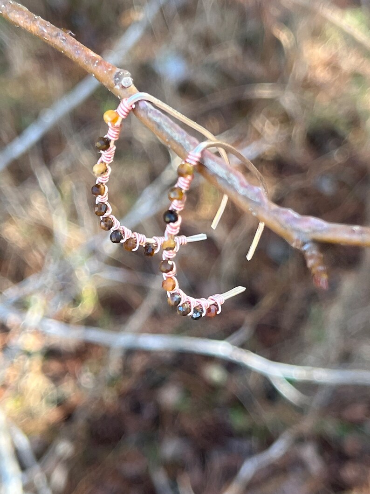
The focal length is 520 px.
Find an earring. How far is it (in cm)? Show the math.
Position in the image: (174, 246)
Opposite edges: (187, 314), (199, 143)
Size in the image = √((199 - 187)² + (314 - 143)²) = 171 px
True size ≈ 2.5 cm
Depth = focal length × true size / size in the image = 520 × 2.5 / 171 = 7.6 cm
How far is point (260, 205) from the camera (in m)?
0.072
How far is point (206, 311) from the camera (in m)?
0.078
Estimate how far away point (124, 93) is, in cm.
7.8
